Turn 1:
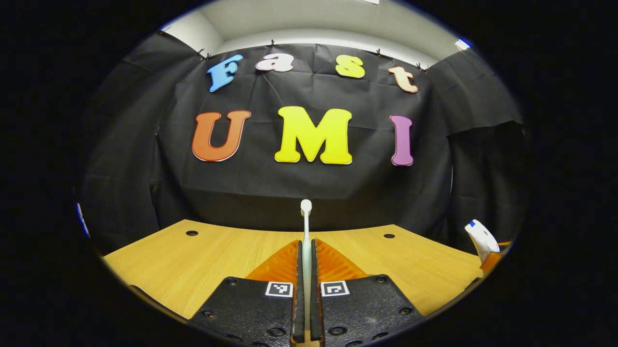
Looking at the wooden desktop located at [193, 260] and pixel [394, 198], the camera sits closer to the wooden desktop located at [193, 260].
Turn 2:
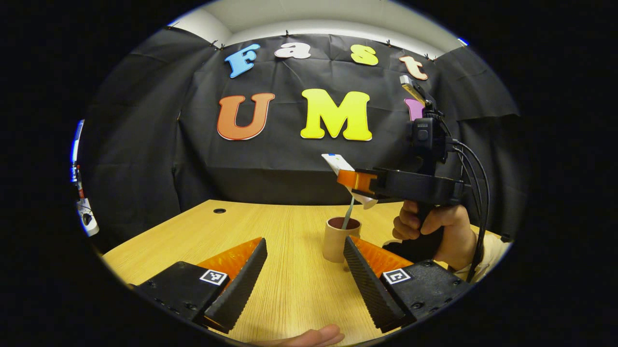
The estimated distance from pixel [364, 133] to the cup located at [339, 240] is 57.5cm.
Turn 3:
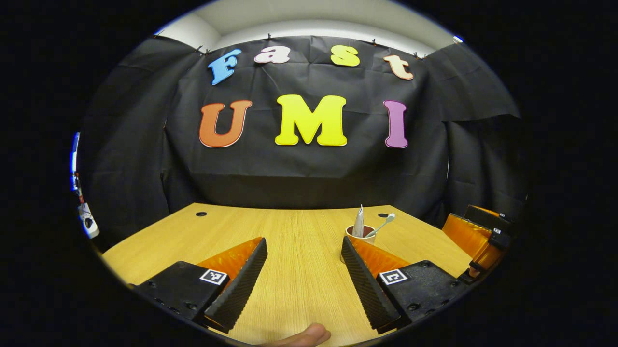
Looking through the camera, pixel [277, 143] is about 63.9cm away.
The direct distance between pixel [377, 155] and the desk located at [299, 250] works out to 54.8cm.
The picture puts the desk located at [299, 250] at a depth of 39.6cm.
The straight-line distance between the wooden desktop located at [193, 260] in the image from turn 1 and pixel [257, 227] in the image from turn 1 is 34.5cm.
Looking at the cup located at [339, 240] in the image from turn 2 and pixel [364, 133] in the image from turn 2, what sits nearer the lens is the cup located at [339, 240] in the image from turn 2.
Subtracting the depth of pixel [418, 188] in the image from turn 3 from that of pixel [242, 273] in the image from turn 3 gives -58.2cm.
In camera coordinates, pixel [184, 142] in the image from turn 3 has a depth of 58.7cm.
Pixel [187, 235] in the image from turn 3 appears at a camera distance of 37.2cm.
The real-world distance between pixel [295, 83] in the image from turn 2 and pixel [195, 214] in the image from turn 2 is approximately 78.5cm.
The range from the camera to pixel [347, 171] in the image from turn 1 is 63.9cm.
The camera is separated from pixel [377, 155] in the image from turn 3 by 64.0cm.
